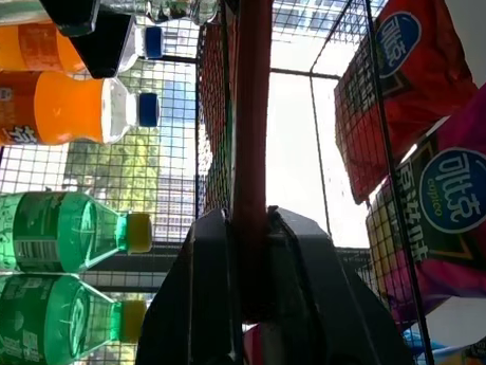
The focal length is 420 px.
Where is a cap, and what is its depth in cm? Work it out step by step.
Location: (148, 102)
Opposite edges: (149, 92), (149, 127)
Span in the image = 127 - 92 = 35 px
Actual span ≈ 2.9 cm
Distance from the camera = focal length × actual span / span in the image = 420 × 2.9 / 35 = 34.8 cm
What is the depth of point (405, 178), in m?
0.29
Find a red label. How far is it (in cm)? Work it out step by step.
Location: (12, 94)
Opposite edges: (15, 72), (16, 144)
Span in the image = √((16 - 15)² + (144 - 72)²) = 72 px
Actual span ≈ 5.6 cm
Distance from the camera = focal length × actual span / span in the image = 420 × 5.6 / 72 = 32.7 cm
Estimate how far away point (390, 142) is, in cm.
31.0
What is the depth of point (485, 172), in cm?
23.8
